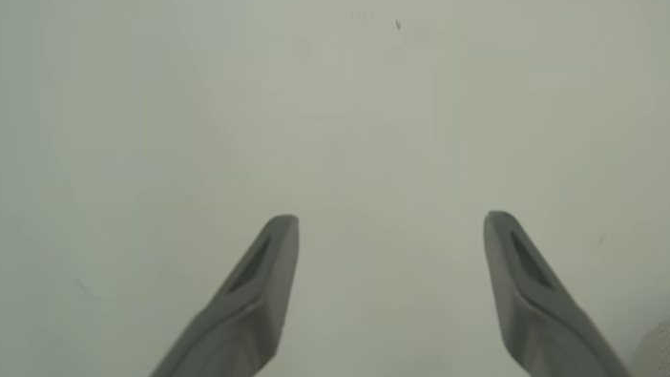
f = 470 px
How far does point [512, 152] sit from point [94, 84]? Measure in inches. Number only.
15.8
I'd like the distance from the camera to point [300, 61]. Measure in inches. Number only.
17.4
What is the depth value of point [94, 84]? Measure in inches. Number only.
19.3
